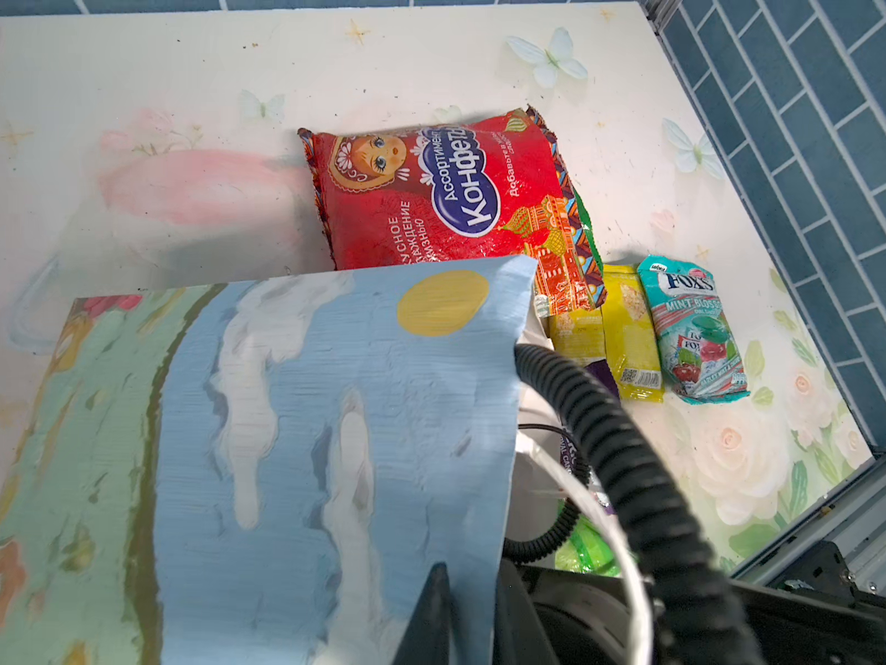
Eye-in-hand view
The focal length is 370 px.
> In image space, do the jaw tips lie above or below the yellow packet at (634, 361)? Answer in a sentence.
The jaw tips appear below the yellow packet at (634, 361) in the image.
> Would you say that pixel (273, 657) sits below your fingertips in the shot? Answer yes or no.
Yes.
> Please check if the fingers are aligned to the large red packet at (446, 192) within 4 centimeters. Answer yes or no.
No.
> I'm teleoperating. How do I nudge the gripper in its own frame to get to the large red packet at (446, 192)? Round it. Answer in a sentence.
Shift 2 centimeters to the left, 6 centimeters up and 27 centimeters forward.
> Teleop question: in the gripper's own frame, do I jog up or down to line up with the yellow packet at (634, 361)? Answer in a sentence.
For pointing at the yellow packet at (634, 361), the required vertical shift in the end effector's frame is down.
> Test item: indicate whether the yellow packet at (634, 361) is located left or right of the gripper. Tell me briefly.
Should be right.
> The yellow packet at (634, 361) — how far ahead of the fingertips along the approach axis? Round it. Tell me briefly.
Close to 28 centimeters.
